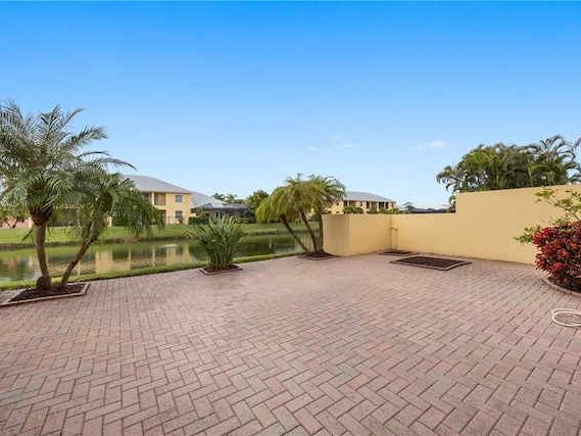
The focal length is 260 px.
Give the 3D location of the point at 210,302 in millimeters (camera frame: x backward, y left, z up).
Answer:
(-4551, 1388, -1493)

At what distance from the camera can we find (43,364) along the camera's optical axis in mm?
2650

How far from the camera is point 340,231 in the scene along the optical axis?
31.0ft

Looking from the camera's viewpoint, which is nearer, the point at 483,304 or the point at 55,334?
the point at 55,334

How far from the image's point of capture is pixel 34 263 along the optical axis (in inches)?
440

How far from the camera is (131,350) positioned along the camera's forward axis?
2.89 meters

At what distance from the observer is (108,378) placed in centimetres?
237

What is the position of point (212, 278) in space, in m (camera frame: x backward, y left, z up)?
(-6.49, 1.93, -1.52)

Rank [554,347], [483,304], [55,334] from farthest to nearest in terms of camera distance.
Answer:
1. [483,304]
2. [55,334]
3. [554,347]

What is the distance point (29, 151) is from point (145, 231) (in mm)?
2362

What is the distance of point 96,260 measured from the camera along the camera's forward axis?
12.1 metres

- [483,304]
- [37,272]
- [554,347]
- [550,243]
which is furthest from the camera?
[37,272]

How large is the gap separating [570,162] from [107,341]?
20.7m

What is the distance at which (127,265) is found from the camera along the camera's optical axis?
10.6m

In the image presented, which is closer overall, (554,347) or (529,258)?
(554,347)

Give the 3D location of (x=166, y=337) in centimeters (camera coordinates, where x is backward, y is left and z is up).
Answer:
(-321, 152, -148)

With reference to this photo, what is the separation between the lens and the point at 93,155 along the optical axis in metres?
5.43

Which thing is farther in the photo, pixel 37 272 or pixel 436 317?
pixel 37 272

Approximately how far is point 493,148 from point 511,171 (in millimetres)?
2449

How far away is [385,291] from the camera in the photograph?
490 cm

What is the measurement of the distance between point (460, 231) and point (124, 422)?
976 cm

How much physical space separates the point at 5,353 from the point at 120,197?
277cm

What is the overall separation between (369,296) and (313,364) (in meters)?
2.41
